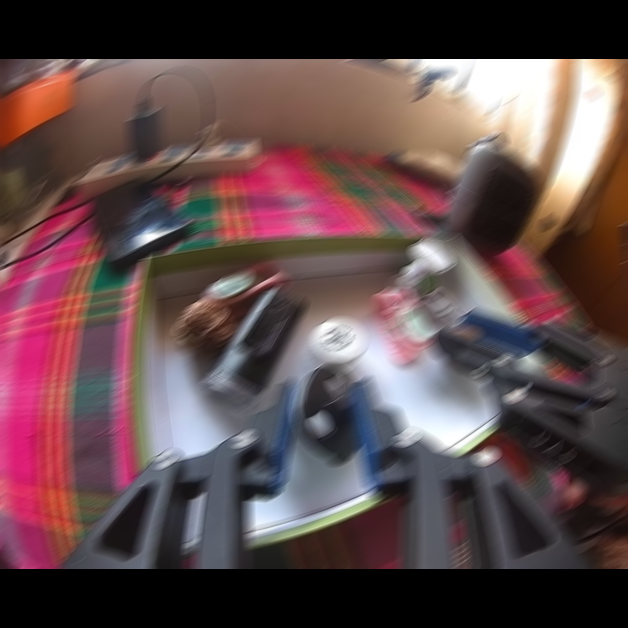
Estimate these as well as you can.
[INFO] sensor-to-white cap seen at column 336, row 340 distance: 137 mm
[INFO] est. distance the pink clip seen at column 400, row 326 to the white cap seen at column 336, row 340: 44 mm
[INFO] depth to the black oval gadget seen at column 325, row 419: 106 mm
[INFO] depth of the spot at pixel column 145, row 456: 75 mm
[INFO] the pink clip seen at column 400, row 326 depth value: 153 mm
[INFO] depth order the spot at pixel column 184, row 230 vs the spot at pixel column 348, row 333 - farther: the spot at pixel column 184, row 230
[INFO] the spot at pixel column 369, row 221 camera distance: 268 mm
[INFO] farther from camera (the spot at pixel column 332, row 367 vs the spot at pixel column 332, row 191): the spot at pixel column 332, row 191
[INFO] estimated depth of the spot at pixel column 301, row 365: 146 mm
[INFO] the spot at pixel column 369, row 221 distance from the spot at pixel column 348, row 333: 172 mm
